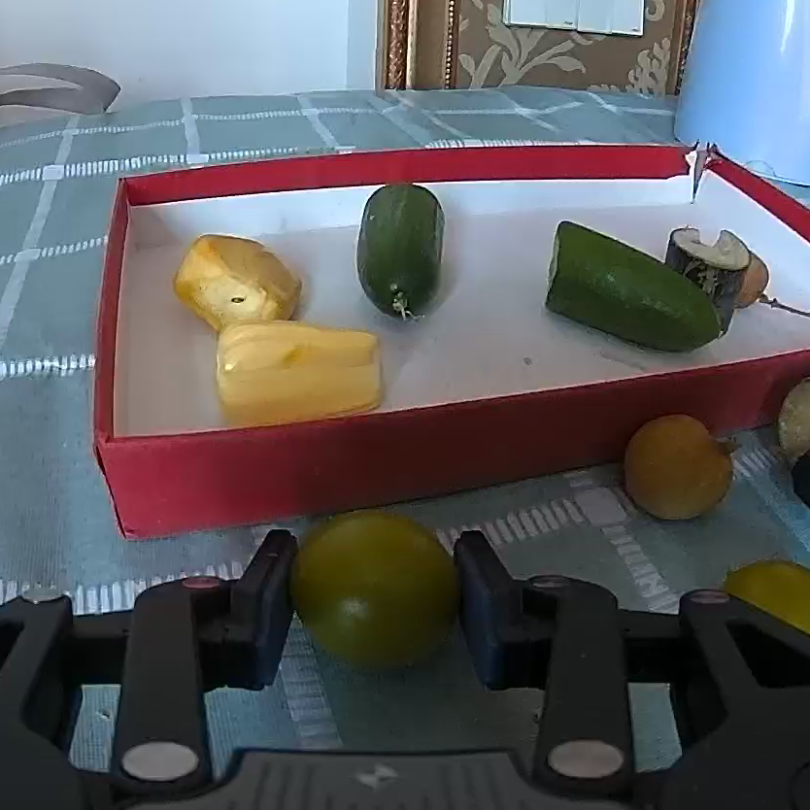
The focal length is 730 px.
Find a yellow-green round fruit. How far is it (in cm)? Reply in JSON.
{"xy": [374, 588], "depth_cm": 12.6}
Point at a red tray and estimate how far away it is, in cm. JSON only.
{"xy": [481, 432], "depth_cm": 18.1}
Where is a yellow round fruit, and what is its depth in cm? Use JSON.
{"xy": [787, 597], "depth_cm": 13.2}
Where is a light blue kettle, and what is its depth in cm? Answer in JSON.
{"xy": [796, 39], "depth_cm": 43.7}
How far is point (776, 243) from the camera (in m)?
0.330
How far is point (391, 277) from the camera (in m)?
0.249
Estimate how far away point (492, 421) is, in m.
0.180
